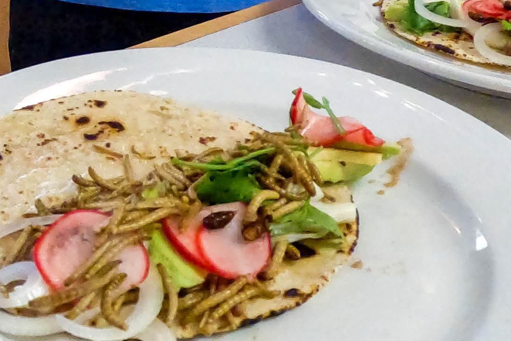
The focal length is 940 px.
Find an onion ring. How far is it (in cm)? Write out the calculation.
Location: (132, 321)
Edge pixels: (73, 335), (163, 296)
Size in pixels = √((163 − 73)² + (335 − 296)²) = 98 px
Physical size ≈ 3.1 cm
Depth = focal length × physical size / size in pixels = 940 × 3.1 / 98 = 29.7 cm
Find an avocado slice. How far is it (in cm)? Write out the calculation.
Location: (342, 163)
Edge pixels: (311, 162), (380, 162)
Size in pixels = 380 − 311 = 69 px
Physical size ≈ 2.6 cm
Depth = focal length × physical size / size in pixels = 940 × 2.6 / 69 = 35.4 cm
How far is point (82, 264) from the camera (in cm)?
30.0
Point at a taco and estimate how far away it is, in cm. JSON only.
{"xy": [147, 217], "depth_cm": 31.2}
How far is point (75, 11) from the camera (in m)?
0.53
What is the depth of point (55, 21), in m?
0.54
